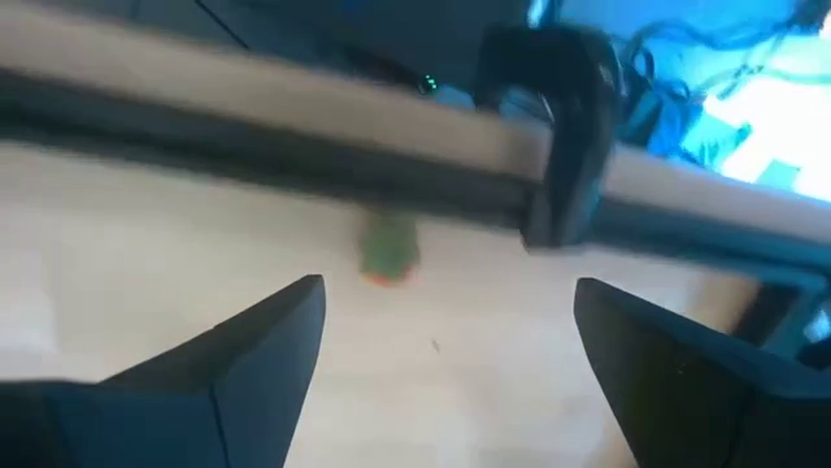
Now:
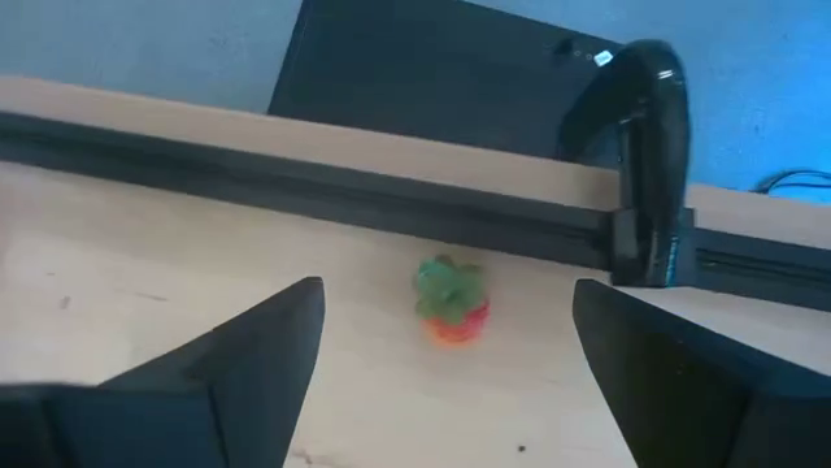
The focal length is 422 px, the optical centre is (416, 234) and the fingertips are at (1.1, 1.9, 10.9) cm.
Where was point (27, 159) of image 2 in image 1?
out of view
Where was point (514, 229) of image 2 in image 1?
[449, 200]
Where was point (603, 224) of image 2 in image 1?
[524, 198]
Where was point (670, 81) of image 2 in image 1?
[610, 87]
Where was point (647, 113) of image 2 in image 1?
[584, 110]
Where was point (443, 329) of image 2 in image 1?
[383, 278]
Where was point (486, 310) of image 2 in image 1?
[417, 260]
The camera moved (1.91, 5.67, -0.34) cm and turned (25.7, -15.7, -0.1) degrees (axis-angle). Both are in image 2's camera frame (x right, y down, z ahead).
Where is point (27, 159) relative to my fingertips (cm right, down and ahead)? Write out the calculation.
Same point in image 1: out of view, so can't triangulate
Depth ≈ 17.2 cm
Right of the camera ≈ -16.1 cm
Down from the camera ≈ -3.1 cm
Offset = (right, down, depth) − fingertips = (-16.1, -3.1, 17.2) − (1.1, 1.9, 10.9) = (-17.2, -5.0, 6.3) cm
Would closing now pinch that exact spot? no
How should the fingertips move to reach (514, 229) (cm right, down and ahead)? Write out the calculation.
Same point in image 1: (449, 200)
Lens distortion: small
With the camera's turn undone = (449, 200) rotated by (-25.7, 15.7, 0.1) degrees = (580, 403)
Parallax in y = 403 − 229 = 174 px
Pixels from centre = 403 − 234 = 169 px
Depth = (focal length × move down − pixels from centre × move ahead) ÷ parallax = (422 × 5.67 − 169 × (-0.34)) ÷ 174 = (2392.74 − (-57.46)) ÷ 174 = 2450.2 ÷ 174 = 14.1 cm
Right of the camera = (x − centre x) × depth ÷ focal length = (514 − 416) × 14.1 ÷ 422 = 3.3 cm
Down from the camera = (y − centre y) × depth ÷ focal length = (229 − 234) × 14.1 ÷ 422 = -0.2 cm
Offset = (right, down, depth) − fingertips = (3.3, -0.2, 14.1) − (1.1, 1.9, 10.9) = (2.2, -2.1, 3.2) cm
Would closing now pinch that exact spot? no
